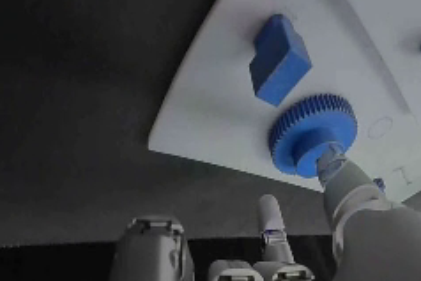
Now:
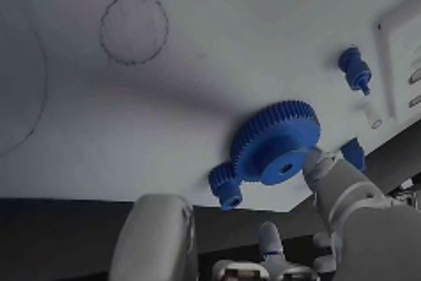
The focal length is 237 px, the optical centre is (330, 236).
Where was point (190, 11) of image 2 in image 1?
[399, 121]
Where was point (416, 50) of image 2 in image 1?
out of view
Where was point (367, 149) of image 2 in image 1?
out of view
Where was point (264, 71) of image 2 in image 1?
[413, 139]
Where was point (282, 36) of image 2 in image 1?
out of view
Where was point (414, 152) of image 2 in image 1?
out of view
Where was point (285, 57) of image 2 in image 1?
out of view
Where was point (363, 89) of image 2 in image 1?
out of view
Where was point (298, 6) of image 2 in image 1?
out of view
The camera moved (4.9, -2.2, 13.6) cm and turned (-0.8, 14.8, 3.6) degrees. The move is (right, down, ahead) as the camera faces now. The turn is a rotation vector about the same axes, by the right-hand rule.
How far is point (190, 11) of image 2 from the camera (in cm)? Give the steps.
In image 1: (399, 121)
Lens distortion: too large to triangulate
Estimated depth: about 5.6 cm
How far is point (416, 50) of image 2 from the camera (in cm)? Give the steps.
In image 1: out of view, so can't triangulate
Estimated depth: about 12.3 cm
